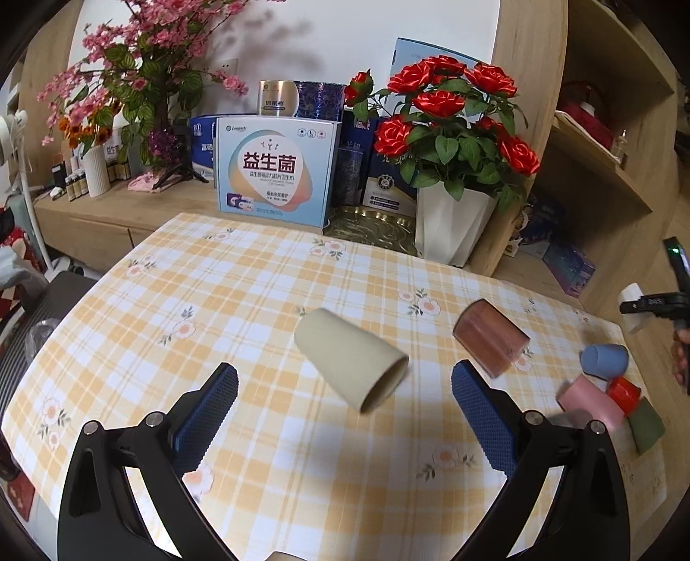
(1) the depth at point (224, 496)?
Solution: 0.15 metres
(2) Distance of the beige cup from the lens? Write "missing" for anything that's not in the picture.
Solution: 0.22 metres
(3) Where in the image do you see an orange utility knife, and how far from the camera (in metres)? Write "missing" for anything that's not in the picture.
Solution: missing
